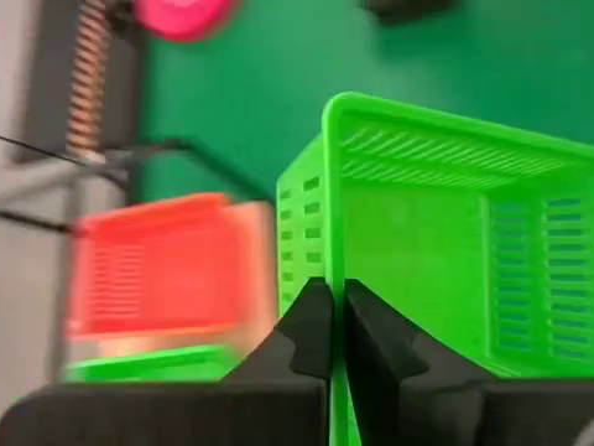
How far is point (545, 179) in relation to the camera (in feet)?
0.591

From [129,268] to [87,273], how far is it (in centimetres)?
3.6

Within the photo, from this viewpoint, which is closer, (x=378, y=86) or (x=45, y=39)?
(x=378, y=86)

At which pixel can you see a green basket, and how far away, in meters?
(464,236), 0.196 meters

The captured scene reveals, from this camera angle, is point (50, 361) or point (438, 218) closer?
point (438, 218)

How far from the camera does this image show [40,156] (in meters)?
1.897

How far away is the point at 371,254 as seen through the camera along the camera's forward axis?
177mm

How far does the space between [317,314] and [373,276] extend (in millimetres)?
103

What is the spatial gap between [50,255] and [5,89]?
3.395 ft

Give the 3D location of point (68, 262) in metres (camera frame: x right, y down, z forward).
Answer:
(-0.953, 0.163, 1.687)

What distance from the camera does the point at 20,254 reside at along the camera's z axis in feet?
5.929

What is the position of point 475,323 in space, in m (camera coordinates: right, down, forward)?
(0.089, 0.050, 0.195)

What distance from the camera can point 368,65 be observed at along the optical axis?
42.4 centimetres

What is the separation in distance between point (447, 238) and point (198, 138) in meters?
0.370

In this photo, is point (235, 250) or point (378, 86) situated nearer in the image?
point (235, 250)

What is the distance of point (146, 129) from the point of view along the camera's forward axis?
52.4 cm

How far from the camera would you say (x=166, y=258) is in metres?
0.389

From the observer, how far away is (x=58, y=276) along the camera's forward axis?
66.47 inches
